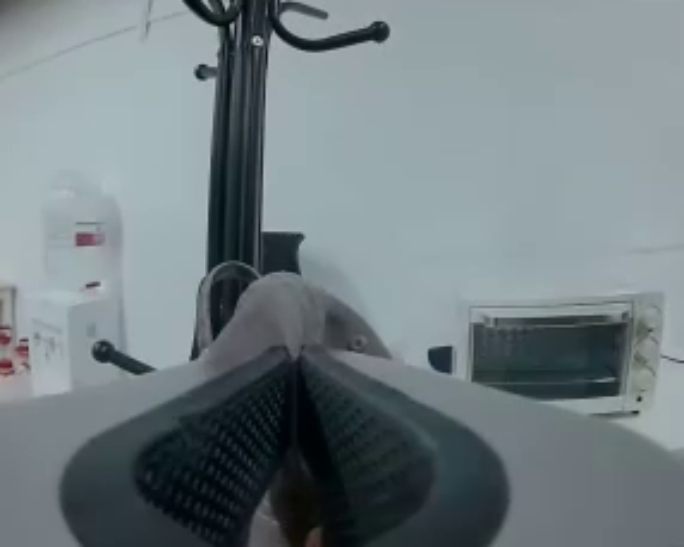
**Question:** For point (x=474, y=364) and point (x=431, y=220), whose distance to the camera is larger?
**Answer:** point (x=431, y=220)

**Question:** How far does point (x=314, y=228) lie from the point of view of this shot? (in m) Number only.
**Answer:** 1.32

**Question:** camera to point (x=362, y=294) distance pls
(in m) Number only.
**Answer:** 1.32

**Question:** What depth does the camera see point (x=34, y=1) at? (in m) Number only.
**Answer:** 1.52

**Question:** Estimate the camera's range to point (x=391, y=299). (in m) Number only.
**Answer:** 1.30

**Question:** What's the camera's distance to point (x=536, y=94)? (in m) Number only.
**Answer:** 1.11

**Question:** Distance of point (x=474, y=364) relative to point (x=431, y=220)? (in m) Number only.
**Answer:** 0.59

